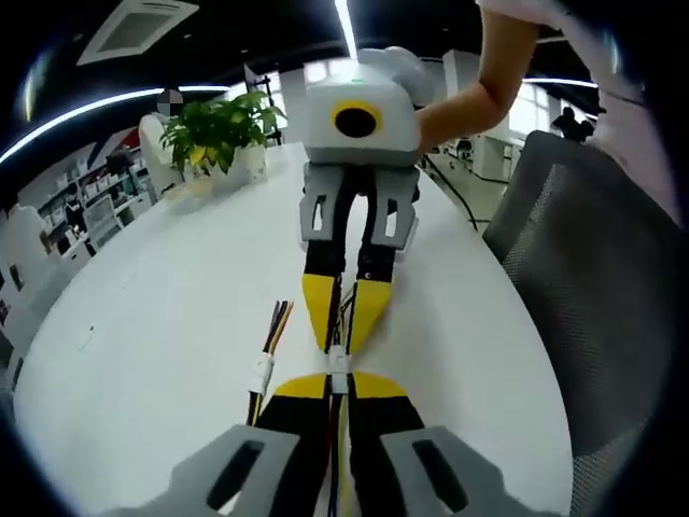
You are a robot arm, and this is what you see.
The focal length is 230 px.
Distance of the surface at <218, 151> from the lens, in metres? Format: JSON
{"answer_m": 0.477}
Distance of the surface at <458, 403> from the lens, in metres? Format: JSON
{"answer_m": 0.117}
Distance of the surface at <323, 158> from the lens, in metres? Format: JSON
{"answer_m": 0.148}
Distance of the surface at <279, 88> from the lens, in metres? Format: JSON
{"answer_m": 3.822}
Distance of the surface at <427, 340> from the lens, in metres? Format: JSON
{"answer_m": 0.162}
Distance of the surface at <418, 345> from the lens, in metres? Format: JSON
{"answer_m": 0.160}
